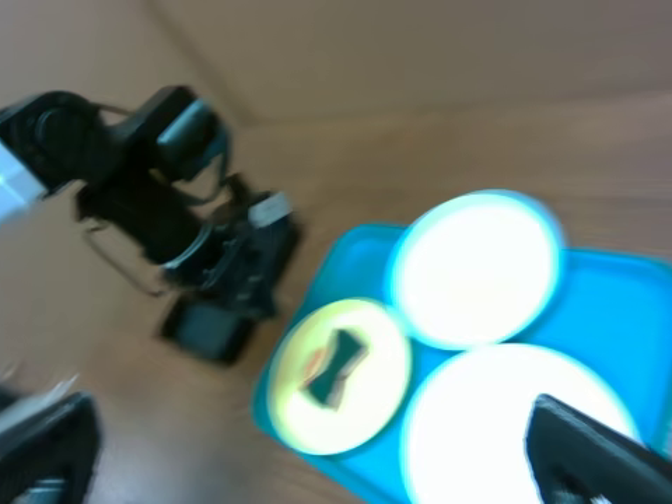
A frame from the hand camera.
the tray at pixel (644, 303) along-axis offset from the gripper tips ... 27.4cm
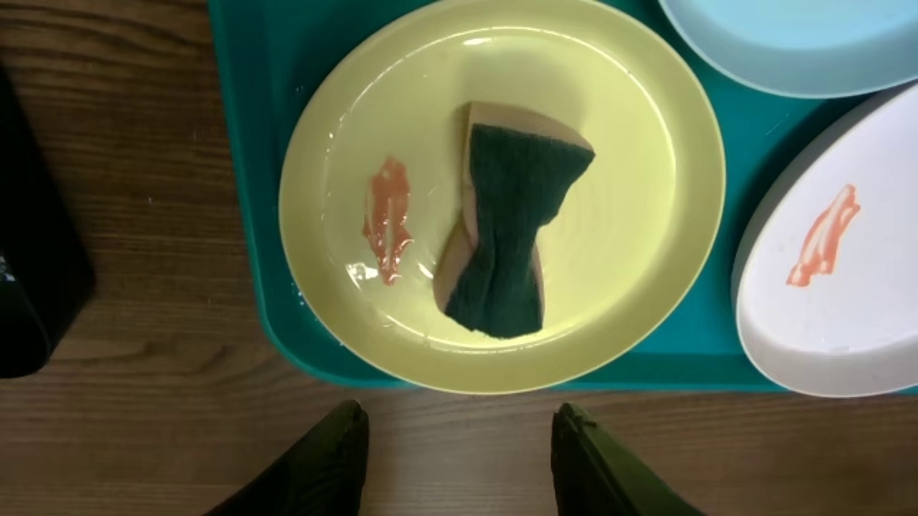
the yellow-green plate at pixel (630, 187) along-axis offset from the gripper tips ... 13.3cm
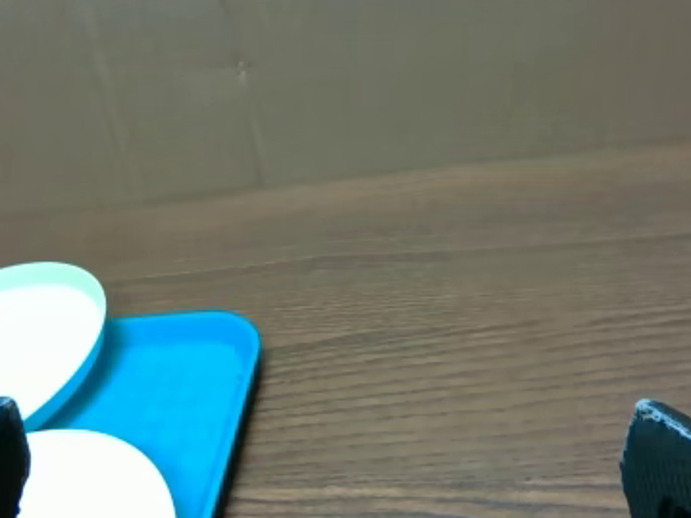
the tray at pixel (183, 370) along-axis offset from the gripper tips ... 25.1cm
